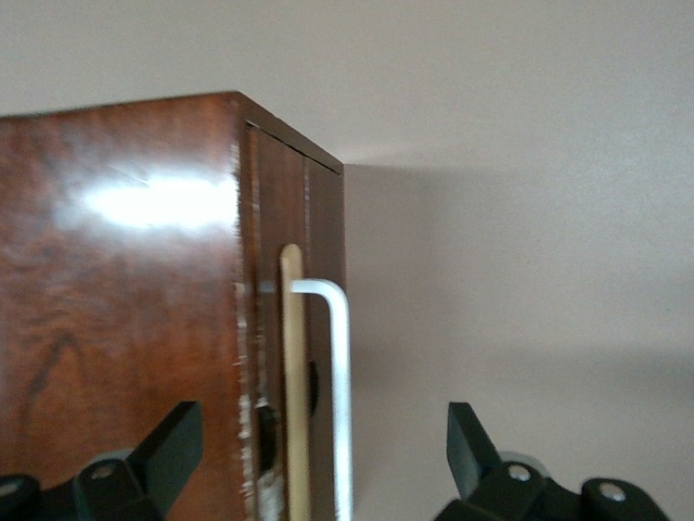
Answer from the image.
What's the distance from my viewpoint to point (412, 210)?
A) 38.2 cm
B) 19.3 cm
Answer: A
Judging from the image, how far is point (412, 210) from point (117, 210)?
A) 7.1 cm
B) 3.8 cm
C) 24.8 cm
D) 13.3 cm
Answer: C
What's the camera depth reading for point (653, 210)?
A) 3.8 cm
B) 16.3 cm
C) 34.0 cm
D) 7.9 cm
Answer: C
Along the viewing direction, how far away is point (621, 98)?
A) 33.9 cm
B) 15.9 cm
C) 72.4 cm
D) 7.4 cm
Answer: A
point (226, 116) vs point (642, 316), which is further away
A) point (642, 316)
B) point (226, 116)
Answer: A
Is it point (117, 210) or point (644, 109) that's closer to the camera?
A) point (644, 109)
B) point (117, 210)
Answer: B
